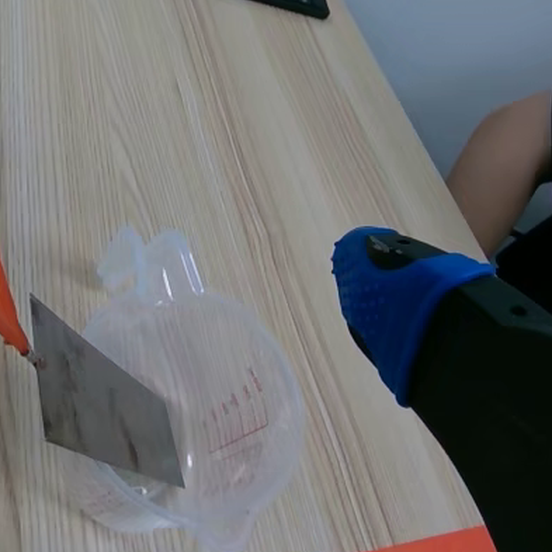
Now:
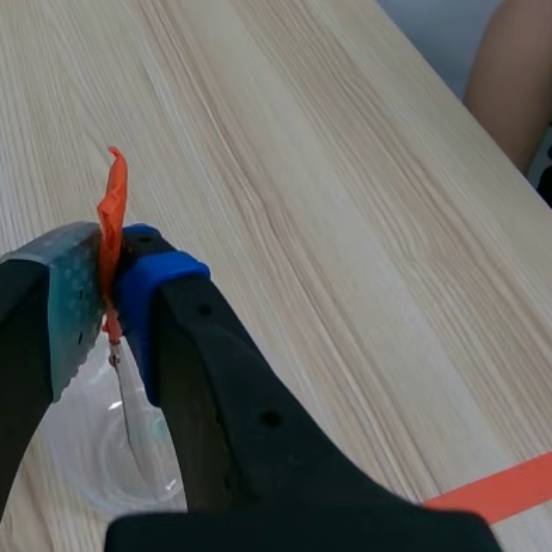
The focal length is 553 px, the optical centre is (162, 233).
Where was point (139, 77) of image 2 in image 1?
[170, 87]
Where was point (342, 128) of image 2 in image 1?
[345, 184]
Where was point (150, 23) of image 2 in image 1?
[188, 40]
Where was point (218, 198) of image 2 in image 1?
[228, 219]
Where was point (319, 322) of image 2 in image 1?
[305, 358]
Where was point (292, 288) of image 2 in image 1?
[285, 320]
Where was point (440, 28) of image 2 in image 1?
[426, 122]
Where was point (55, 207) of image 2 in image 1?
[72, 187]
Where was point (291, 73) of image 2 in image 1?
[307, 122]
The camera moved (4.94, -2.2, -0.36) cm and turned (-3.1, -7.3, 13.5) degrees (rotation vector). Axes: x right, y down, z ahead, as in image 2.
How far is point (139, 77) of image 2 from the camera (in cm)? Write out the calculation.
Same point in image 1: (170, 87)
Lens distortion: small
With the camera's turn undone = (170, 87) rotated by (3.1, 7.3, -13.5) degrees = (202, 48)
Parallax in x = 202 - 139 = 63 px
Pixels from centre = 202 - 162 = 40 px
Depth = (focal length * move right - pixels from centre * move ahead) / parallax = (553 * 4.94 - 40 * (-0.36)) / 63 = (2731.82 - (-14.4)) / 63 = 2746.22 / 63 = 43.6 cm
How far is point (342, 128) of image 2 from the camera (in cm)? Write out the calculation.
Same point in image 1: (345, 184)
Lens distortion: small
With the camera's turn undone = (345, 184) rotated by (3.1, 7.3, -13.5) degrees = (407, 98)
Parallax in x = 407 - 342 = 65 px
Pixels from centre = 407 - 162 = 245 px
Depth = (focal length * move right - pixels from centre * move ahead) / parallax = (553 * 4.94 - 245 * (-0.36)) / 65 = (2731.82 - (-88.2)) / 65 = 2820.02 / 65 = 43.4 cm
